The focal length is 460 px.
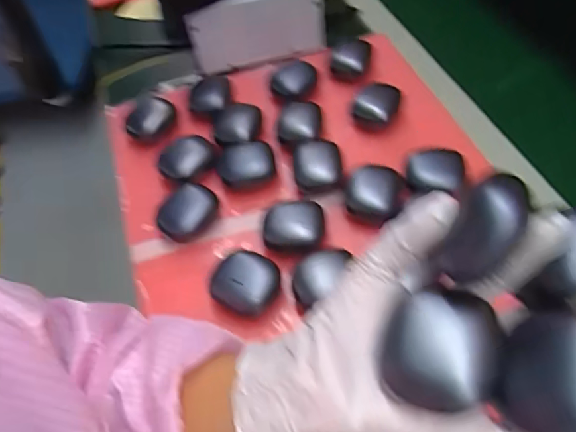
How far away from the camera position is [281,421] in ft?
0.718

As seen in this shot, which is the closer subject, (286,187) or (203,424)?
(203,424)

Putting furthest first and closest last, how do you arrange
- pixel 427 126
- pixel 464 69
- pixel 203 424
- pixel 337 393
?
1. pixel 464 69
2. pixel 427 126
3. pixel 203 424
4. pixel 337 393

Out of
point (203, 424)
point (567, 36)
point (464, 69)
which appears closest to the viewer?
point (203, 424)

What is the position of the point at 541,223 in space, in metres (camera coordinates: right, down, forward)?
(0.107, 0.003, 0.191)

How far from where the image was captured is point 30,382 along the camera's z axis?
0.646ft

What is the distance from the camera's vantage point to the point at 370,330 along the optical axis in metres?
0.215

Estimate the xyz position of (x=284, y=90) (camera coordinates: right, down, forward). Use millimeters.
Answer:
(-4, -145, 536)

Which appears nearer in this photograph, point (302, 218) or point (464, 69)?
point (302, 218)

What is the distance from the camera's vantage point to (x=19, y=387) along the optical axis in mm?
192

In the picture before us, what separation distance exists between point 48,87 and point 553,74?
1297 mm

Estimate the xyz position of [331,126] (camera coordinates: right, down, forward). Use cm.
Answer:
(4.6, -9.6, 49.6)

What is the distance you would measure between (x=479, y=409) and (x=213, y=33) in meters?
0.497

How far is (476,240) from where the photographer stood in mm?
192

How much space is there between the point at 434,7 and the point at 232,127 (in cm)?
96.8

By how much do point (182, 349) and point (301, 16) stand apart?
421 millimetres

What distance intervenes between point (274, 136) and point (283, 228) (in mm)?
131

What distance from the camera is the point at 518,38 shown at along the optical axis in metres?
1.249

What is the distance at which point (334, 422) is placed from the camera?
0.676 feet

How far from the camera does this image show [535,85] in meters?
1.355

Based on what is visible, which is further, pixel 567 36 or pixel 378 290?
pixel 567 36

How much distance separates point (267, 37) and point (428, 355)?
47.1 centimetres

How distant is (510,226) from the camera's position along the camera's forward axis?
7.31 inches
